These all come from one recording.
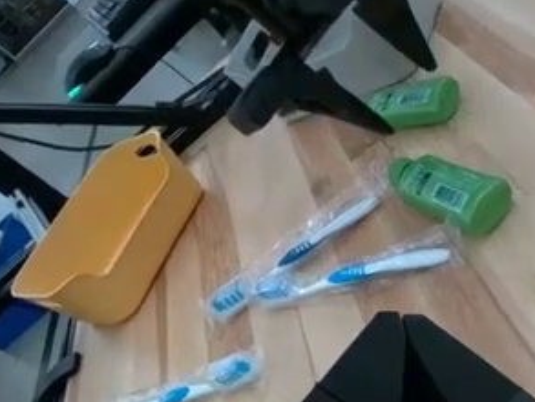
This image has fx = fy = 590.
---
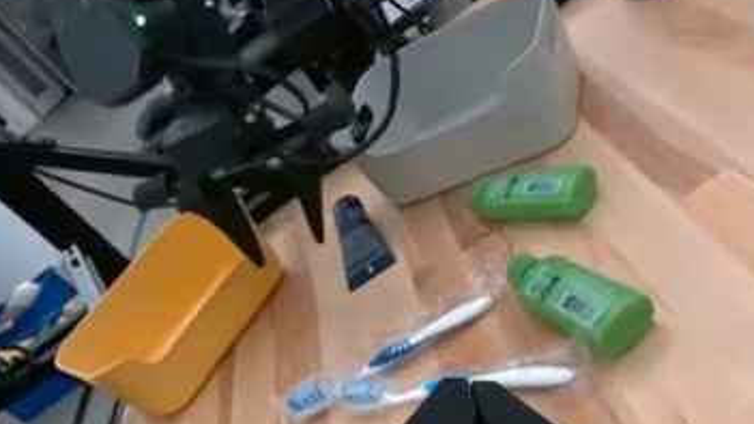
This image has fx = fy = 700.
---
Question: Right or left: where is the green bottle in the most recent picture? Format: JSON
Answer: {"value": "right"}

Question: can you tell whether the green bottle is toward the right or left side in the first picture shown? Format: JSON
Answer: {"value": "right"}

